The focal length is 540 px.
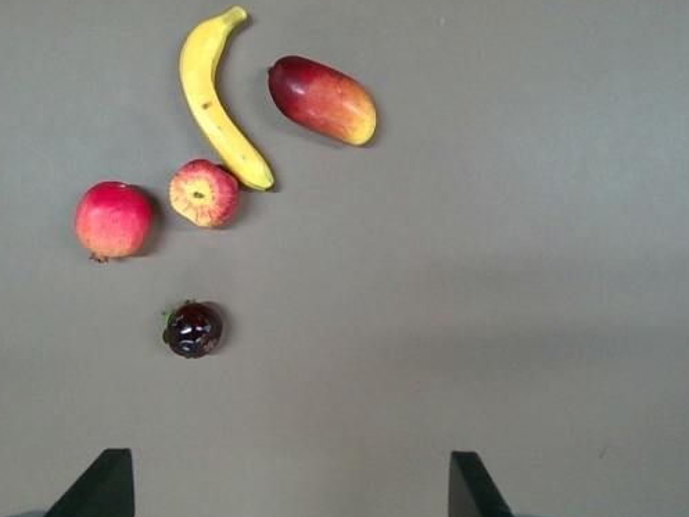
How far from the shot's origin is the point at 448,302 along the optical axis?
0.616 metres

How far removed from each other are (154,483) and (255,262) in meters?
0.294

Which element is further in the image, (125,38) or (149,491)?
(149,491)

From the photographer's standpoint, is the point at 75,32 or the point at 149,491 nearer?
the point at 75,32

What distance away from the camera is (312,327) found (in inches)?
24.17

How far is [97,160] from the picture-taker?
0.590 m

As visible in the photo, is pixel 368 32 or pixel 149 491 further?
pixel 149 491

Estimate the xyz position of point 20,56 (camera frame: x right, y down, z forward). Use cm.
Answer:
(-35.4, -22.1, 57.6)

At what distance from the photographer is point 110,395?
613mm

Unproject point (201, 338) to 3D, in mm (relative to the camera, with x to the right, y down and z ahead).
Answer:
(-153, 86, 565)

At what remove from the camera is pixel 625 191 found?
611 mm

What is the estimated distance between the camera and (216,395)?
61.7cm

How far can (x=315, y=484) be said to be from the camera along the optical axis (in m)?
0.631

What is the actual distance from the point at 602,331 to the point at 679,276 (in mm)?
107

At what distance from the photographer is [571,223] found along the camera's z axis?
2.009ft

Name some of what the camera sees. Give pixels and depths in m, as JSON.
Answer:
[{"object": "banana", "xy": [216, 103], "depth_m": 0.560}, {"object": "apple", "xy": [205, 193], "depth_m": 0.537}]

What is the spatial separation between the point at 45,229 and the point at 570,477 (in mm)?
678

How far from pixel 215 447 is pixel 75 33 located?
1.607ft
